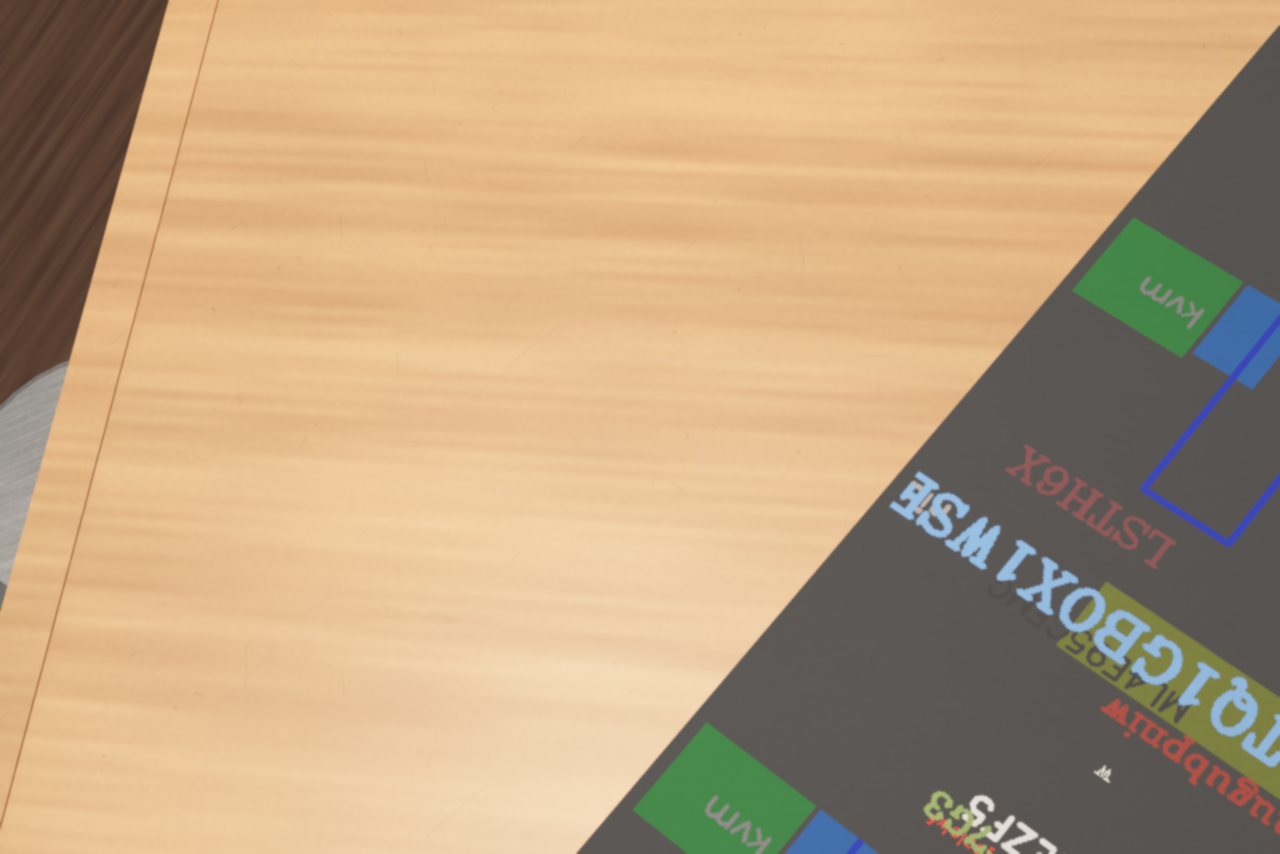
1. Would you say the surface at [92, 851] is behind the surface at [7, 442], depth-wise, from the camera's view? (Y/N)
N
2. Would you say the surface at [2, 559] is behind the surface at [631, 260], depth-wise, from the camera's view? (Y/N)
Y
3. Is the surface at [795, 318] nearer than 0.5 m to the camera or not? (Y/N)
Y
4. How far from the surface at [1182, 88] is the surface at [2, 559]? [m] Leave out the unit.
0.27
